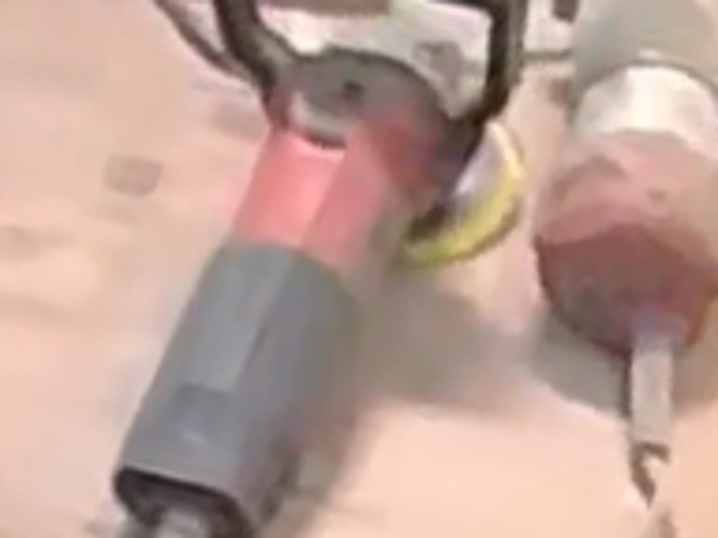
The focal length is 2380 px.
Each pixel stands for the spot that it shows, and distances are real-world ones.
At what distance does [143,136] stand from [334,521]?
24.8 centimetres

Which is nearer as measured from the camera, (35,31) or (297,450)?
(297,450)

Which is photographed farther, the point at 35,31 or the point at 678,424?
the point at 35,31

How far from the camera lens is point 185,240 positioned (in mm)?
1016

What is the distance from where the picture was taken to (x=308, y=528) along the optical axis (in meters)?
0.870

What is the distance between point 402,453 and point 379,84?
147mm

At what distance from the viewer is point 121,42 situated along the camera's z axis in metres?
1.122

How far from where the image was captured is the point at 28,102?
3.566ft

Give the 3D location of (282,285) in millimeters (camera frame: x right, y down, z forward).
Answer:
(-28, 6, 882)

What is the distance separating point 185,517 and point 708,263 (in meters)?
0.222

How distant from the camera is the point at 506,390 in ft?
3.099

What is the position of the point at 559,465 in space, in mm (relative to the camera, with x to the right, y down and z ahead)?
(77, 76, 918)

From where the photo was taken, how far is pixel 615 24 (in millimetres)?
1060

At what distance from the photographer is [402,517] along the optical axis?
0.908 meters

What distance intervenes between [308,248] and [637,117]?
161 millimetres

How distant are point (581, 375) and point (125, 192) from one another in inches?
8.92

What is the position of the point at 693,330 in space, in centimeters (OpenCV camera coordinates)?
(13.0, 2.4, 92.4)

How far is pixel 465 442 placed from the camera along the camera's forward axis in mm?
928

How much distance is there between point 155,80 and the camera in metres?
1.100

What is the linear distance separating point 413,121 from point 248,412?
0.518 ft
